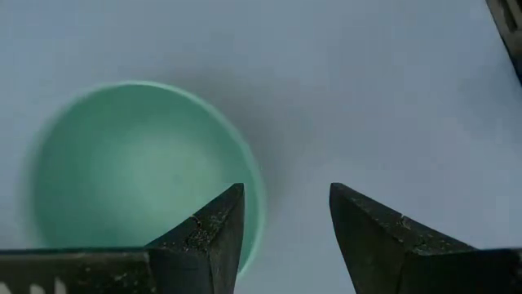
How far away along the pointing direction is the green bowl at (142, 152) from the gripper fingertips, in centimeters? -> 12.2 centimeters
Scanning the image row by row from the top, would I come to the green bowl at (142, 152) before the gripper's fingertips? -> yes
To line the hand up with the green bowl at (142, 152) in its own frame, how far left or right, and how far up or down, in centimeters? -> left: 11.8 centimeters and down: 2.6 centimeters
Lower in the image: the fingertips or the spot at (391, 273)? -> the spot at (391, 273)
